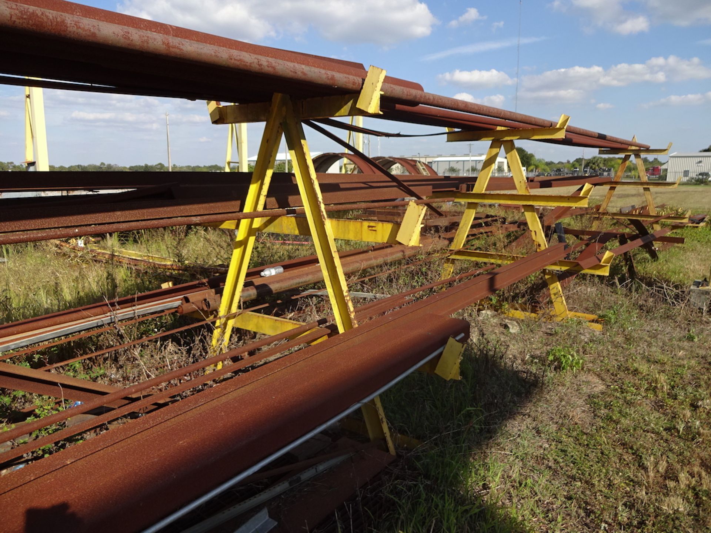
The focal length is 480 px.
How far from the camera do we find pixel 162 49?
1.52m

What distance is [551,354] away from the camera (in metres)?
3.94

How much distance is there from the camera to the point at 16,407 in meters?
2.97

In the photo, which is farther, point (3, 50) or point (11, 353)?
point (11, 353)

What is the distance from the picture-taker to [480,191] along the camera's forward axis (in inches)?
189

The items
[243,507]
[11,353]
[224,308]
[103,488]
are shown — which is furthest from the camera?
[224,308]

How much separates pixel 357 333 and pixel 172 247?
5185mm

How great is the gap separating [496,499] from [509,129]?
340 cm

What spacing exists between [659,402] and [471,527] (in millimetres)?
2040

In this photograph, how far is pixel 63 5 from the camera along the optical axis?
140 centimetres

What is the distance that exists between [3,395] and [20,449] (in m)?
1.68

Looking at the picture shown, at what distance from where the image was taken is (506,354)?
4.03 metres

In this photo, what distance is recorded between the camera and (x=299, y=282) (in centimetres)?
365

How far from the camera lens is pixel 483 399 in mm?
3248

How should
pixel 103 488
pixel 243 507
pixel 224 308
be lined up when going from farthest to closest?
1. pixel 224 308
2. pixel 243 507
3. pixel 103 488

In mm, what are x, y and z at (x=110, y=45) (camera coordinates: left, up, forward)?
(724, 653, 1421)

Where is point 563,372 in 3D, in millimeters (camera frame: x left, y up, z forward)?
(-1627, -829, 3775)

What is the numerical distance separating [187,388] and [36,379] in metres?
0.99

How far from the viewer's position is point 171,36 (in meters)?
1.58

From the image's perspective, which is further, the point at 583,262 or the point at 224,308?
the point at 583,262

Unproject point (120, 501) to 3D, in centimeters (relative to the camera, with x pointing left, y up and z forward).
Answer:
(56, -56, 115)

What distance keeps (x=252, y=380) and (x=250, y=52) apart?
4.17ft
